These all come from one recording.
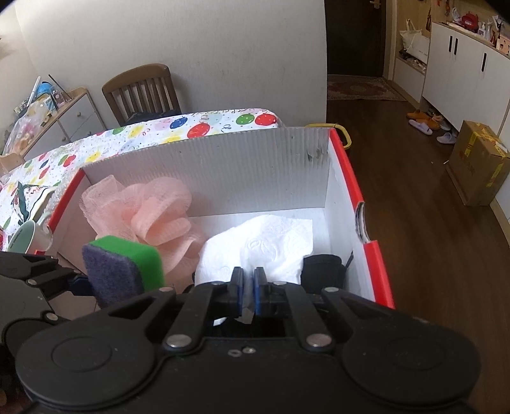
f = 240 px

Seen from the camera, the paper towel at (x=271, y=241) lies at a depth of 6.5 in.
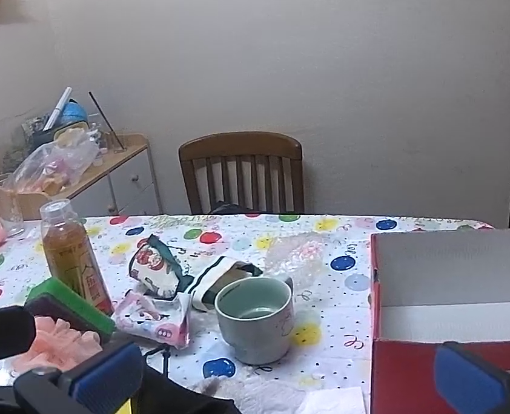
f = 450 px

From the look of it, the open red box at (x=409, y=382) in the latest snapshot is 13.9 in from the camera.
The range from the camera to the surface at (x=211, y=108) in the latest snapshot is 60.1 in.
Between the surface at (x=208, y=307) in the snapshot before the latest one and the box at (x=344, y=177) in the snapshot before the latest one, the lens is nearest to the surface at (x=208, y=307) in the snapshot before the latest one.
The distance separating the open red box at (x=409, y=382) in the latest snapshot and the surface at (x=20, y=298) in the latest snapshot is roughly 26.0 in.
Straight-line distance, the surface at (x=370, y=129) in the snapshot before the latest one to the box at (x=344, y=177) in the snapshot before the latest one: 70.1 in.
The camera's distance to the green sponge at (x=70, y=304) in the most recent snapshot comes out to 19.8 in.
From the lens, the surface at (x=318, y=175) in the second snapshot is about 60.4 in away.
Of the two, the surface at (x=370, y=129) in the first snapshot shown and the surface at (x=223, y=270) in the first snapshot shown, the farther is the surface at (x=370, y=129) in the first snapshot shown.
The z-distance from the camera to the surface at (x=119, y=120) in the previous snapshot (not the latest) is 44.1 in.
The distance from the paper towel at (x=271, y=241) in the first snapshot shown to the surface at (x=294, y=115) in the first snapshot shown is 46.2 in.
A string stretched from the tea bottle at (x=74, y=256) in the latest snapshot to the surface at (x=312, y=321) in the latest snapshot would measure 12.7 in.
